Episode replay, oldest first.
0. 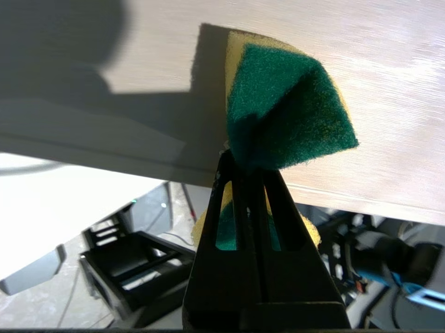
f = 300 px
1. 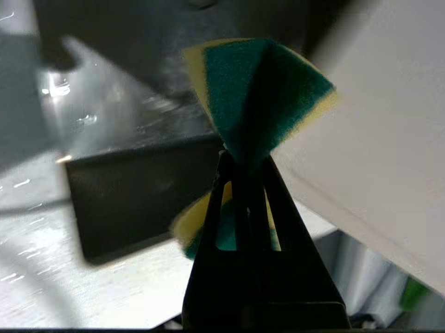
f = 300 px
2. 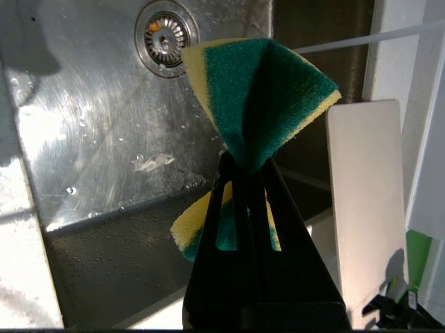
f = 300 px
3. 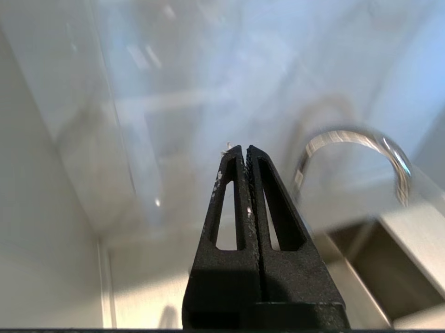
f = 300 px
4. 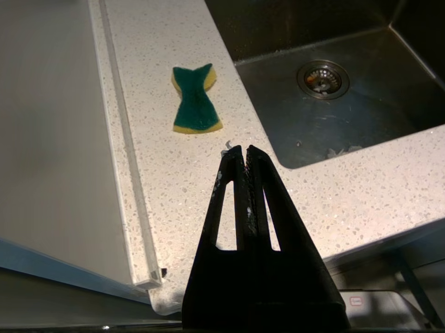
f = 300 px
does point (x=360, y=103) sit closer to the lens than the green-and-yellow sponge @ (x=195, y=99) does no
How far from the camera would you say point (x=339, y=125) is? About 614 mm from the camera.
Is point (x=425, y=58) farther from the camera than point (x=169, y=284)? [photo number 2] yes
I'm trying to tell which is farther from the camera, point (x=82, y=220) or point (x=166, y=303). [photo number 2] Point (x=82, y=220) is the farther one.
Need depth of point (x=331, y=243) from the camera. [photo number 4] Roughly 291 mm.
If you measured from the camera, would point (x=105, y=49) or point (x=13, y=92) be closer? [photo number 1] point (x=13, y=92)
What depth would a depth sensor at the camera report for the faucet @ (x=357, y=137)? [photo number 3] Estimated at 710 mm.
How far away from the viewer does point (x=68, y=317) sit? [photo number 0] Maybe 1300 mm.
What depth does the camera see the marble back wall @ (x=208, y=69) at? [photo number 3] 498 mm or so.
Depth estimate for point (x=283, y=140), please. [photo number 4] Depth: 598 mm.
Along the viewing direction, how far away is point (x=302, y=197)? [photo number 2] Looks like 556 mm.
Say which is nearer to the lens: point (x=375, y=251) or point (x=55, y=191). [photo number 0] That would be point (x=55, y=191).
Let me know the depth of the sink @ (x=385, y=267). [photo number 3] 800 mm.
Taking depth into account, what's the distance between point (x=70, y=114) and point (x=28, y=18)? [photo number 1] I'd say 59 mm.
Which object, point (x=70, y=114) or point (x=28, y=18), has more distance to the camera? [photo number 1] The more distant is point (x=70, y=114).
